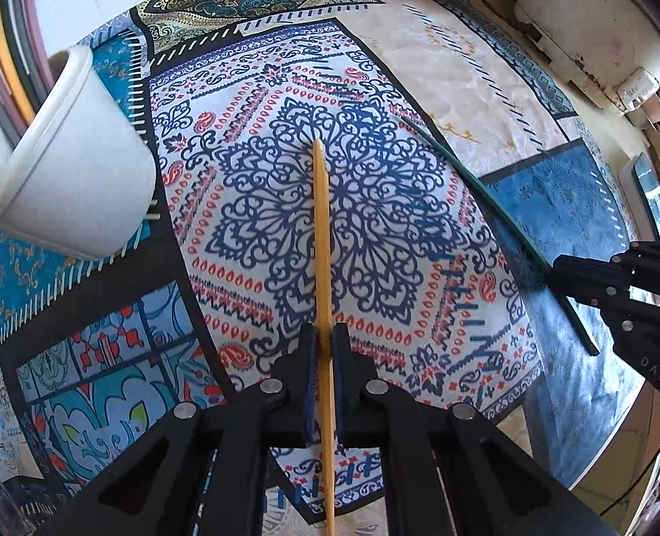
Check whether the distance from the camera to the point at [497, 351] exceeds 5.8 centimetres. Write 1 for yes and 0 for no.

1

